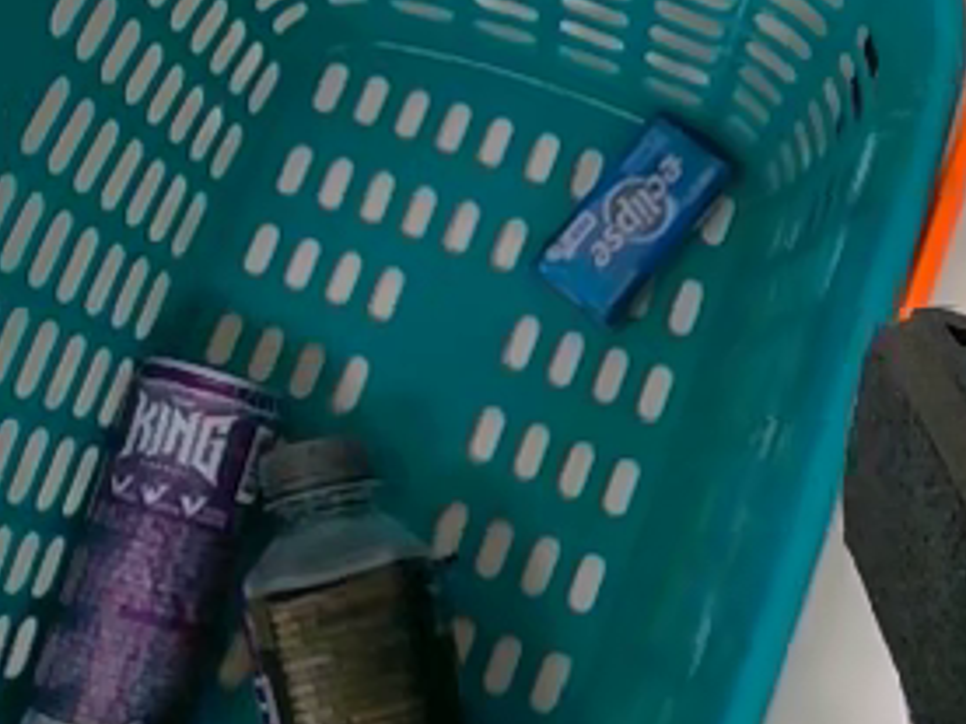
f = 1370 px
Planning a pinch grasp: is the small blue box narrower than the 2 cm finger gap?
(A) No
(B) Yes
(A) No
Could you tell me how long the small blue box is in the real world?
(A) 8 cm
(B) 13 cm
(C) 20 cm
(A) 8 cm
